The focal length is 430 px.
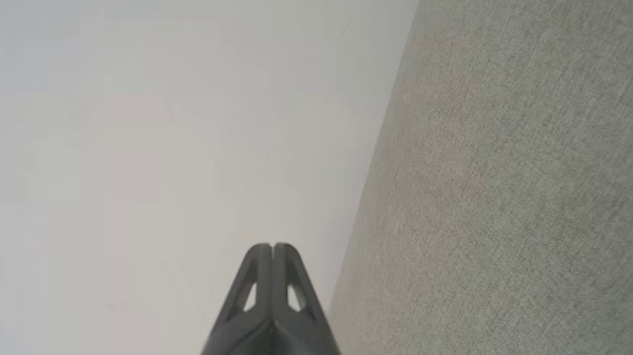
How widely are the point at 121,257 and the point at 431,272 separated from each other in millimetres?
459

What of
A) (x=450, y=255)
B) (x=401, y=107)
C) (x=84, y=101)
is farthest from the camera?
(x=84, y=101)

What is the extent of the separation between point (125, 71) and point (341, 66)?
0.27 meters

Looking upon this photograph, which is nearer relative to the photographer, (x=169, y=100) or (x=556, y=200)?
(x=556, y=200)

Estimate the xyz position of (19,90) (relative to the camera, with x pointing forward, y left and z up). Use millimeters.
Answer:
(451, 343, 101)

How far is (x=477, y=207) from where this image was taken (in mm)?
229

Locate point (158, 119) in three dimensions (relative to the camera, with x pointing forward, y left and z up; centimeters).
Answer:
(50.9, 19.7, 7.3)

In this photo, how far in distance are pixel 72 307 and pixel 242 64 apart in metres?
0.43

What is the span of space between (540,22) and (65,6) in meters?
0.45

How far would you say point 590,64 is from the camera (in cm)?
17.2

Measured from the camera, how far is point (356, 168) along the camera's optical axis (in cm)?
62.5

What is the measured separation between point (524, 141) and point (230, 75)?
391mm

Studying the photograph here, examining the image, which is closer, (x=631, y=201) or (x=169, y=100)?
(x=631, y=201)

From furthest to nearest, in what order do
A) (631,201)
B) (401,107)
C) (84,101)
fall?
1. (84,101)
2. (401,107)
3. (631,201)

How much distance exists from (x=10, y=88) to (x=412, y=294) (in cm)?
47.9

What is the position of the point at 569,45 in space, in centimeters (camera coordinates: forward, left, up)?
(18.2, -10.2, 5.4)

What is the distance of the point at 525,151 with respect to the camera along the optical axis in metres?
0.20

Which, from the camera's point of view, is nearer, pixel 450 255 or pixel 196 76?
pixel 450 255

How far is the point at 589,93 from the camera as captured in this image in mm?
171

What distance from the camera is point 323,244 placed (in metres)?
0.66

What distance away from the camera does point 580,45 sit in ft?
0.58

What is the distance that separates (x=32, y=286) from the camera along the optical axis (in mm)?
552

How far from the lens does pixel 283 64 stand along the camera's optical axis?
0.54 meters
